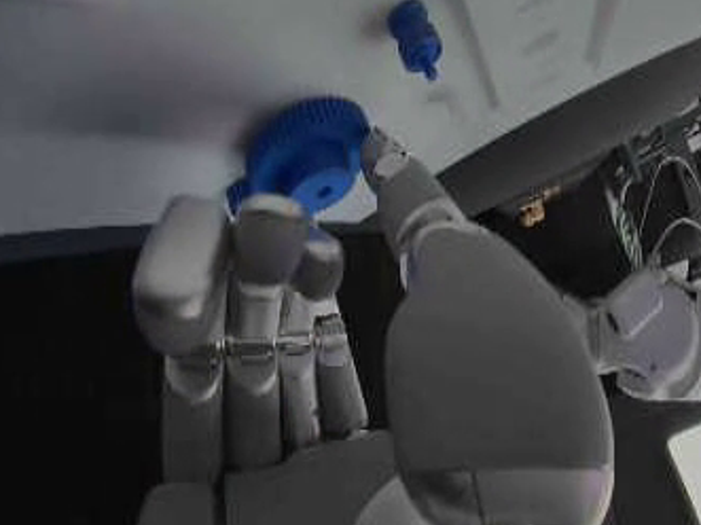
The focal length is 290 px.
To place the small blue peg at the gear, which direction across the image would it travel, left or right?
Left.
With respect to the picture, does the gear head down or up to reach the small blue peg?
Up.
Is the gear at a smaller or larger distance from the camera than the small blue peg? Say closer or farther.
Farther.
